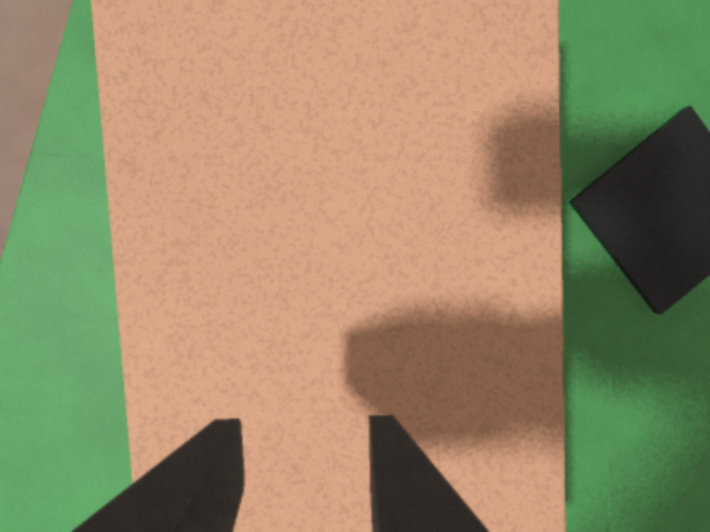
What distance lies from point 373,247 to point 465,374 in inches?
1.99

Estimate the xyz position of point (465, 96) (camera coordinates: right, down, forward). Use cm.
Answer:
(3.4, -5.2, 15.5)

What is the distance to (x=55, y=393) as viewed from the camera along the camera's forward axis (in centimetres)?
24.9

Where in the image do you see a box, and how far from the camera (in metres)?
[340,244], 0.158 metres

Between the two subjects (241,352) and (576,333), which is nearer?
(241,352)

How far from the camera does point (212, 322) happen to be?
0.522 feet

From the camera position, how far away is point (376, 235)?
0.518 ft

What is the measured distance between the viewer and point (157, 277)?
15.8 cm

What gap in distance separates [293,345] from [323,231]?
3.7 cm

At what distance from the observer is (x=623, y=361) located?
0.833 feet

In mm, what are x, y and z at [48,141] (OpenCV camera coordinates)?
(-143, -58, 239)

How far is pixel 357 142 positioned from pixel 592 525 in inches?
9.30

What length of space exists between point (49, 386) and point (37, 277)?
5.3 centimetres

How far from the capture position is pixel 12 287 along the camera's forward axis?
0.244 metres

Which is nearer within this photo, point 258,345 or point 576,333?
point 258,345

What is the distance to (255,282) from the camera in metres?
0.158

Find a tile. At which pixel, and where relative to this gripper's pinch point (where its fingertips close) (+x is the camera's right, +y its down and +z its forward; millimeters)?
(672,210), offset (163, -64, 139)

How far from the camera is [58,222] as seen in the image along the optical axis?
9.54 inches
